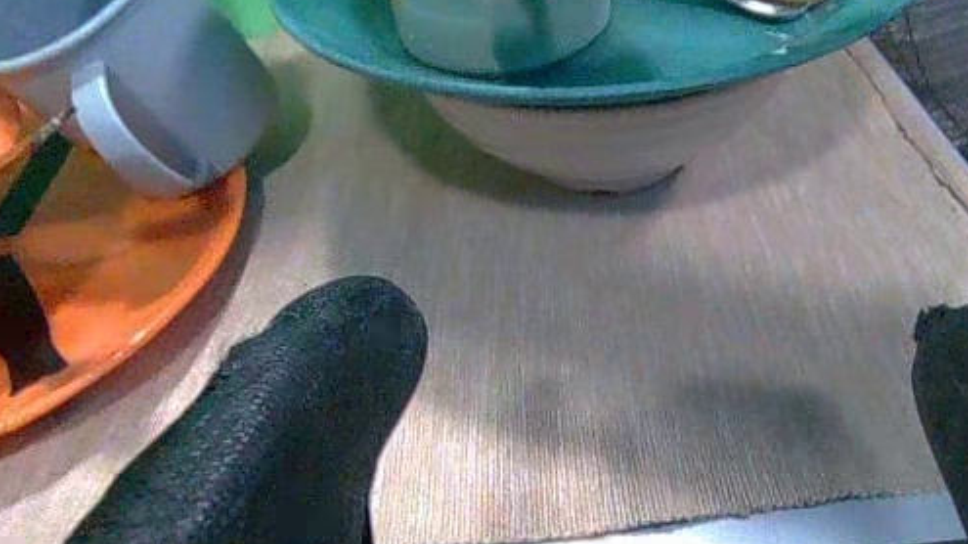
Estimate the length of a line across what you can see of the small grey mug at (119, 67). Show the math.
Real size ≈ 6.5 cm
Edge pixels: (53, 116), (209, 2)
Size in the image = √((209 - 53)² + (116 - 2)²) = 193 px
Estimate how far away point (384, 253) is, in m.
0.278
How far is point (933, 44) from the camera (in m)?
0.562
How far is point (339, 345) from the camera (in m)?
0.080
